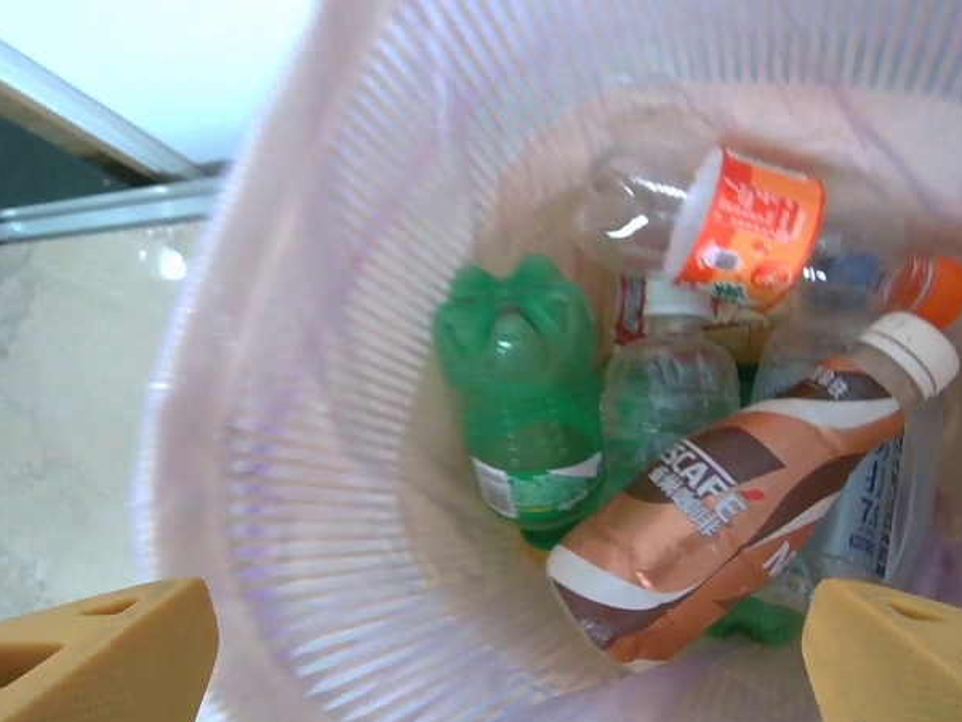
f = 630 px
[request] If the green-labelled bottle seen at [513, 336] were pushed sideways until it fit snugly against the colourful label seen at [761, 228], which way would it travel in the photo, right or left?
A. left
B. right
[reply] B. right
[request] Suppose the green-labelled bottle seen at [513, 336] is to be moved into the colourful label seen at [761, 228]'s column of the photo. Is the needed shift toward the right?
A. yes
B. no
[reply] A. yes
